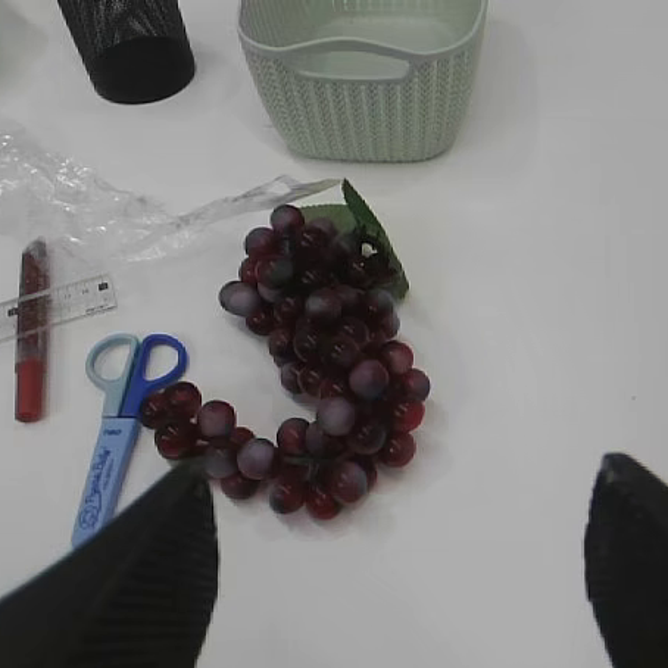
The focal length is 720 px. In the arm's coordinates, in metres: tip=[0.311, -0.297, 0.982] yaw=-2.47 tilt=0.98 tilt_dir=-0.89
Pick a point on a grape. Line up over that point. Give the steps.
Grape: pixel (317, 370)
Spot straight below the gripper: (398, 658)
Error right in the image ≈ -0.037 m
Error up in the image ≈ 0.125 m
Image right, in the arm's axes = (cos(yaw), sin(yaw)) = (cos(-2.47), sin(-2.47)) = (-0.783, -0.622)
Image up, in the arm's axes = (-sin(yaw), cos(yaw)) = (0.622, -0.783)
Move = error right × image right + error up × image up = -0.037 × (-0.783, -0.622) + 0.125 × (0.622, -0.783) = (0.107, -0.075) m
Target = tip + move = (0.311, -0.297) + (0.107, -0.075) = (0.418, -0.372) m
Distance to move = √(0.107² + (-0.075)²) = 0.131 m
Lined up before the move (within 0.02 m)? 0.131 ≥ 0.02, so no
